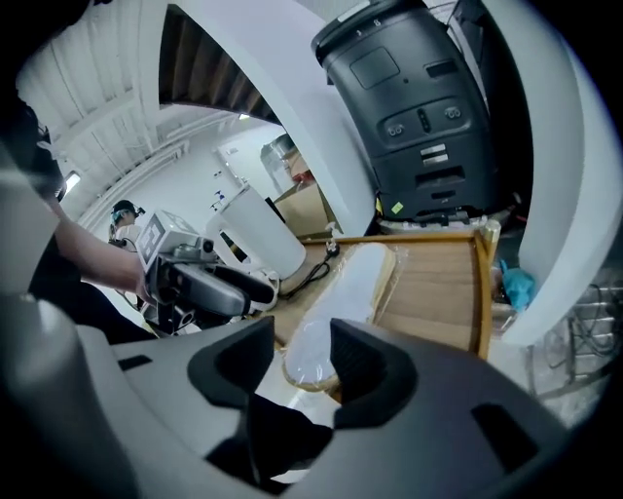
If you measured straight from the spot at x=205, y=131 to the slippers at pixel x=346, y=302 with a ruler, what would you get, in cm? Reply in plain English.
My estimate is 404.9 cm.
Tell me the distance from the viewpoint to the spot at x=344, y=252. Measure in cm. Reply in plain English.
The depth is 34.9 cm.
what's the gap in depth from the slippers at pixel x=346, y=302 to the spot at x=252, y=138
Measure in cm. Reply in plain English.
Close to 275.6 cm.
